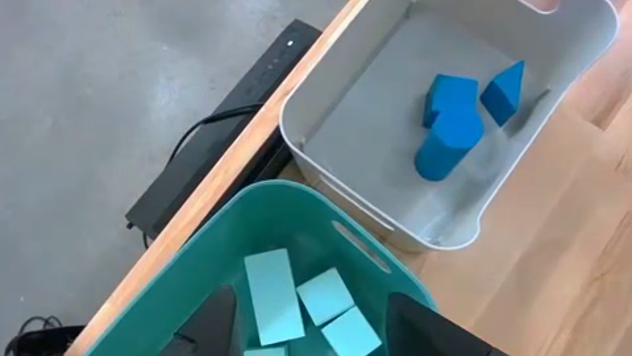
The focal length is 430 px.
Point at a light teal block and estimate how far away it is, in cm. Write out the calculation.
Pixel: (277, 314)
Endpoints: (264, 253), (283, 341)
Size in pixels = sqrt((283 - 264)^2 + (341 - 253)^2) = 90 px
Real size ≈ 5.9 cm
Distance from the camera = focal length * real size / size in pixels = 430 * 5.9 / 90 = 28.2 cm
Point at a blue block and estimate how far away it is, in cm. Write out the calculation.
Pixel: (503, 92)
Endpoints: (495, 77), (519, 101)
Size in pixels = sqrt((519 - 495)^2 + (101 - 77)^2) = 34 px
Real size ≈ 2.4 cm
Distance from the camera = focal length * real size / size in pixels = 430 * 2.4 / 34 = 30.4 cm
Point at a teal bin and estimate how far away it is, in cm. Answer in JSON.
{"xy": [277, 215], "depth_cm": 28.4}
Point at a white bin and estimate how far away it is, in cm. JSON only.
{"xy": [353, 132], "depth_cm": 32.8}
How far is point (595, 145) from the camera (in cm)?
32.5
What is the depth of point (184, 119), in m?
1.22
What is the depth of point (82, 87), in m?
1.25
